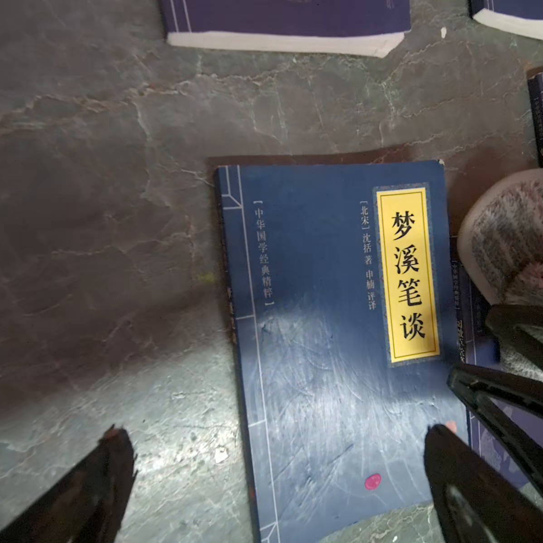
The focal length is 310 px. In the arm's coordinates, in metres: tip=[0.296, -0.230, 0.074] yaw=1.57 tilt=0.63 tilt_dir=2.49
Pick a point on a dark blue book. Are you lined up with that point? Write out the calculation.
Dark blue book: pixel (335, 236)
Where the gripper would land if lowered vertically: (227, 377)
Gap right in the image ~ 0.058 m
Gap up in the image ~ 0.069 m
Image right, in the arm's axes = (cos(yaw), sin(yaw)) = (cos(1.57), sin(1.57)) = (0.001, 1.000)
Image up, in the arm's axes = (-sin(yaw), cos(yaw)) = (-1.000, 0.001)
Move = gap right * image right + gap up * image up = 0.058 * (0.001, 1.000) + 0.069 * (-1.000, 0.001) = (-0.069, 0.058) m
New position = tip + move = (0.296, -0.230) + (-0.069, 0.058) = (0.227, -0.172) m
Length of the move = sqrt((-0.069)**2 + 0.058**2) = 0.090 m
Lined up (within 0.02 m)? 0.090 >= 0.02, so no
